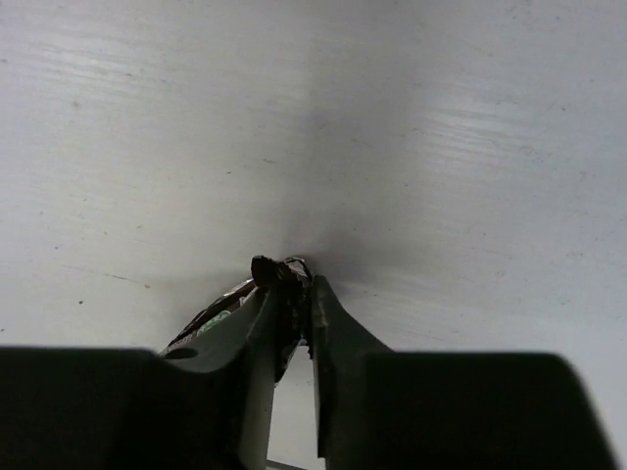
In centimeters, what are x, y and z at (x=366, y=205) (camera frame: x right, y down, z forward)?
(1.8, -1.2, 12.7)

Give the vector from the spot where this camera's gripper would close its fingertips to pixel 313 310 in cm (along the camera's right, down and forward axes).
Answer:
(0.6, 0.4, -3.4)

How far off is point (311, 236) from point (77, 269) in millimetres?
115

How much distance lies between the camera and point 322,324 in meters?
0.10

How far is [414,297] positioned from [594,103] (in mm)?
83

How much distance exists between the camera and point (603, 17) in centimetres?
8.6

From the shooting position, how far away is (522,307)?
0.464 ft

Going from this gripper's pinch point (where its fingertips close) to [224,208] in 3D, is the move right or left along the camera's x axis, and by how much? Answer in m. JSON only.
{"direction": "left", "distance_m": 0.026}

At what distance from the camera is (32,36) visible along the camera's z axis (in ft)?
0.37

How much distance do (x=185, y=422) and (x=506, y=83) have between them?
0.10 meters

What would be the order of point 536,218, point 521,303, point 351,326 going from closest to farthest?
point 351,326 < point 536,218 < point 521,303

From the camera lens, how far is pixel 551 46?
9.1 centimetres

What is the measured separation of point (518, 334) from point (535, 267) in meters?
0.04

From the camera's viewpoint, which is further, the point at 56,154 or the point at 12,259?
the point at 12,259

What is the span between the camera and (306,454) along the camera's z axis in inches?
9.90

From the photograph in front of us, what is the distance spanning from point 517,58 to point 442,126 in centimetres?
2.4

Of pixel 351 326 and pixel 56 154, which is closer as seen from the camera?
pixel 351 326

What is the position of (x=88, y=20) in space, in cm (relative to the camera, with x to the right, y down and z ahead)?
(-6.3, -6.2, 10.7)

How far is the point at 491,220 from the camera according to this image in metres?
0.12

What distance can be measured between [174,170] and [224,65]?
42mm

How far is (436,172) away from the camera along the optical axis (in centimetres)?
11.5

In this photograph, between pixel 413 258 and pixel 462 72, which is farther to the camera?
pixel 413 258

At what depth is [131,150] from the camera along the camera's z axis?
0.428ft

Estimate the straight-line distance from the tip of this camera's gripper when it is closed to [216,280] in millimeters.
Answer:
38

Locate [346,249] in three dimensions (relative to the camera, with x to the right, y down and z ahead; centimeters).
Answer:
(1.2, 0.3, 14.0)

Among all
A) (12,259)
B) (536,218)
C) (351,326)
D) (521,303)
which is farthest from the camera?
(12,259)

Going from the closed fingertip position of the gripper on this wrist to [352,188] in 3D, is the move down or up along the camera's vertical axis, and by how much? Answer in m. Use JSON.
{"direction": "up", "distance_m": 0.033}
